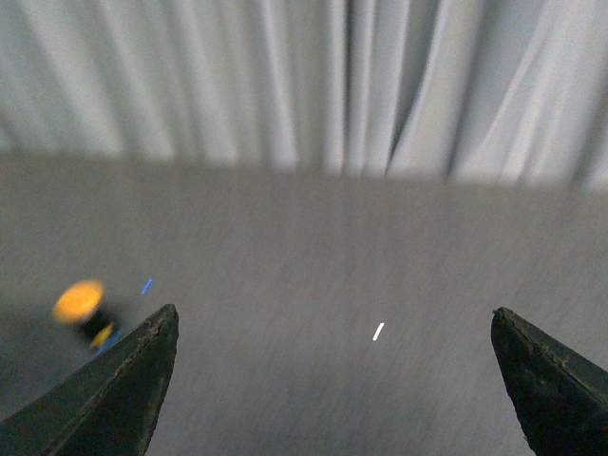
Figure out whether the round yellow cap lies left or right of the hand. -> left
Along the approach vector, what's the offset from the TCP to the round yellow cap? -> around 0.181 m
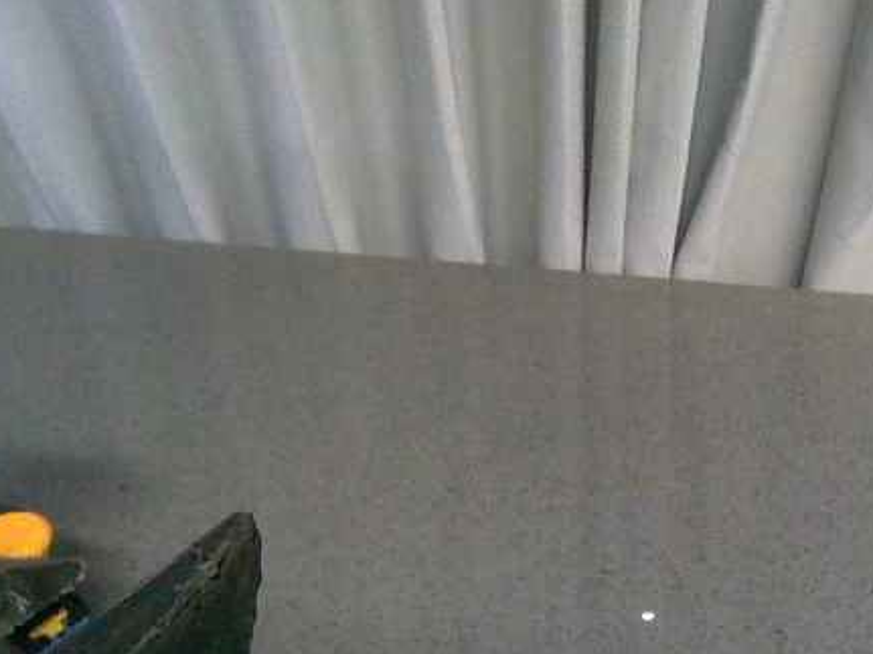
Figure out whether the yellow button at (17, 533) lies left or right of the hand. -> left
Along the approach vector, what's the offset from the TCP to the yellow button at (17, 533)? -> around 0.177 m
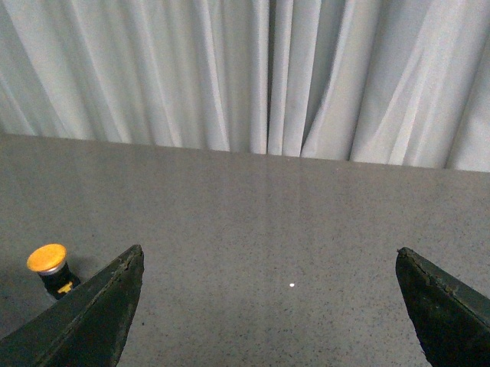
Figure out whether the round yellow cap lies left or right of the hand. -> left
Along the approach vector, what's the offset from the TCP to the round yellow cap? -> around 0.173 m
